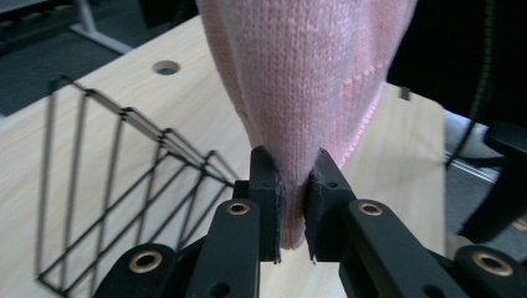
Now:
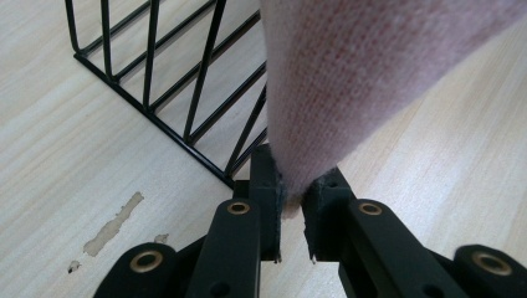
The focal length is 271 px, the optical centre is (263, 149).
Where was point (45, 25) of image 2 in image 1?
[12, 256]
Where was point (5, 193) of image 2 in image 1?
out of view
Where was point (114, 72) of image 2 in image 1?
[66, 285]
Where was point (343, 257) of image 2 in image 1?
on the gripper
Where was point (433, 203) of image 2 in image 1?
out of view
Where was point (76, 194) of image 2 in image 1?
out of view
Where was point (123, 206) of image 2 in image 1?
out of view
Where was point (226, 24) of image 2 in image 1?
[147, 230]
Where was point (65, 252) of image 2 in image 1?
out of view
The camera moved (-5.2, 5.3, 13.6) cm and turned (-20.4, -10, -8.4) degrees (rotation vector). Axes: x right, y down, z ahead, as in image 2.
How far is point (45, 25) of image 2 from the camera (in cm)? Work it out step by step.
In image 1: (12, 256)
Lens distortion: small
With the camera's turn undone = (12, 256) rotated by (20.4, 10, 8.4) degrees = (93, 120)
Disparity in y = 120 - 25 = 95 px
Pixels from centre = 120 - 149 = -29 px
Depth = (focal length · move down - pixels from centre · move ahead) / disparity = (271 · 5.3 - (-29) · 13.6) / 95 = (1436.3 - (-394.4)) / 95 = 1830.7 / 95 = 19.3 cm
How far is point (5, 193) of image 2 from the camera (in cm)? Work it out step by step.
In image 1: out of view, so can't triangulate
Depth ≈ 14.7 cm
